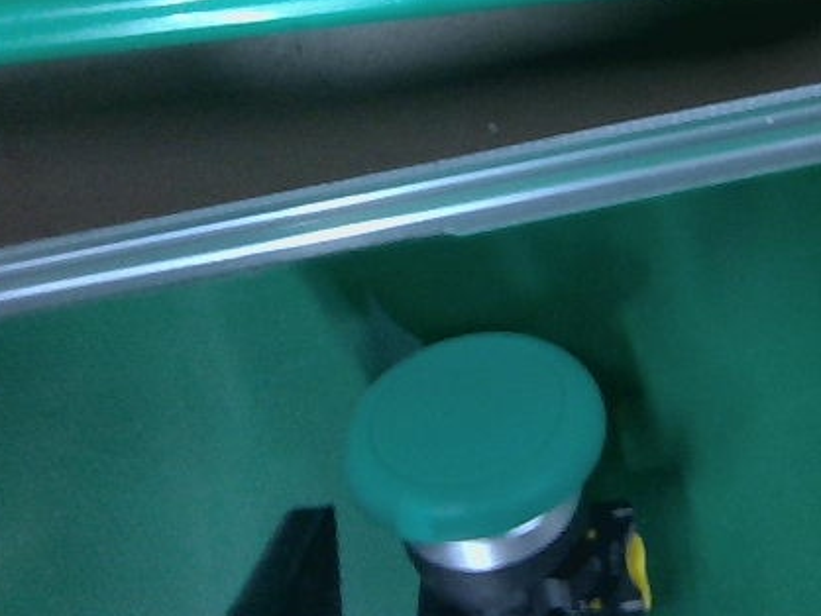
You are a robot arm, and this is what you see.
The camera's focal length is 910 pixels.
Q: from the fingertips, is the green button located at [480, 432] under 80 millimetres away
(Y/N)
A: Y.
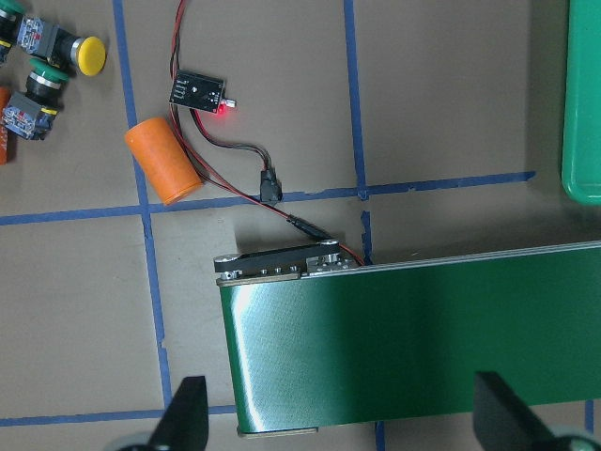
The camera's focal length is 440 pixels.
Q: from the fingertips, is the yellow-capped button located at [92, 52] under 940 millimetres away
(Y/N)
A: Y.
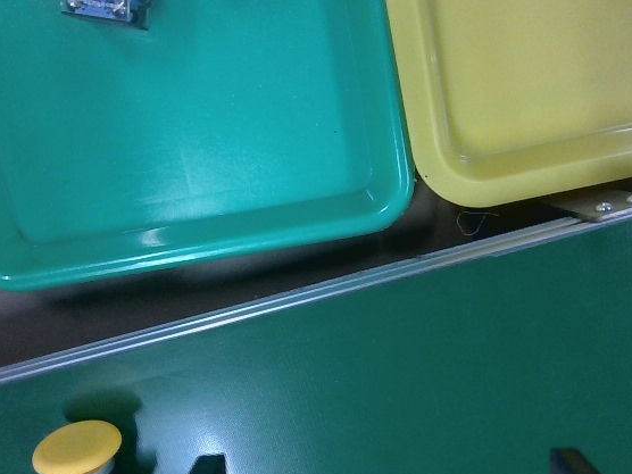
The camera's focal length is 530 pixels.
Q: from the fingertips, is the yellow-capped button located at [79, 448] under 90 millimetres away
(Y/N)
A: N.
